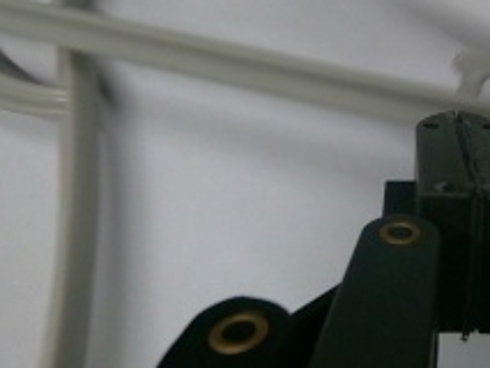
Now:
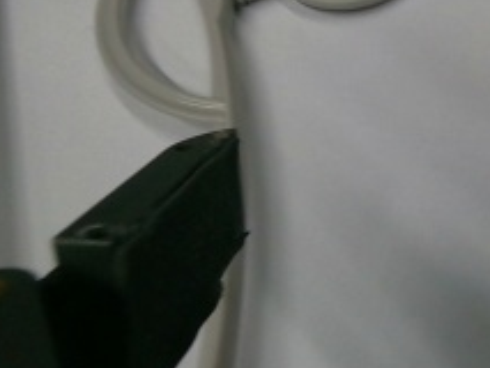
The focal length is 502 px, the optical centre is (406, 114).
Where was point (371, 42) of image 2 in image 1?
[247, 11]
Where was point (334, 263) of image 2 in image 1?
[202, 268]
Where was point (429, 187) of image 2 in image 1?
[308, 175]
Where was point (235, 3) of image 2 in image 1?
out of view
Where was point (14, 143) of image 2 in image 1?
out of view
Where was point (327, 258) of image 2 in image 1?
[194, 263]
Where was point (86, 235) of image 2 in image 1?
on the gripper
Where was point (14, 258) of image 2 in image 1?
out of view
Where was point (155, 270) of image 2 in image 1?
on the gripper
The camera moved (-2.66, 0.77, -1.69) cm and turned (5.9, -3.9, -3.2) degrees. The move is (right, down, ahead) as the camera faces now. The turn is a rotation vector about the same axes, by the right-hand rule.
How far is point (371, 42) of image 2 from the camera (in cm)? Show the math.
Same point in image 1: (247, 11)
Lens distortion: small
Without the rotation = (247, 11) rotated by (-5.9, 3.9, 3.2) degrees = (290, 58)
Disparity in x = 290 − 371 = -81 px
Pixels from centre = 290 − 406 = -116 px
Depth = (focal length × move right − pixels from centre × move ahead) ÷ disparity = (502 × (-2.66) − (-116) × (-1.69)) ÷ (-81) = (-1335.32 − 196.04) ÷ (-81) = -1531.36 ÷ (-81) = 18.9 cm
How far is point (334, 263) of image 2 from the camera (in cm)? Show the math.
Same point in image 1: (202, 268)
Lens distortion: small
Without the rotation = (202, 268) rotated by (-5.9, 3.9, 3.2) degrees = (225, 311)
Disparity in x = 225 − 334 = -109 px
Pixels from centre = 225 − 406 = -181 px
Depth = (focal length × move right − pixels from centre × move ahead) ÷ disparity = (502 × (-2.66) − (-181) × (-1.69)) ÷ (-109) = (-1335.32 − 305.89) ÷ (-109) = -1641.21 ÷ (-109) = 15.1 cm
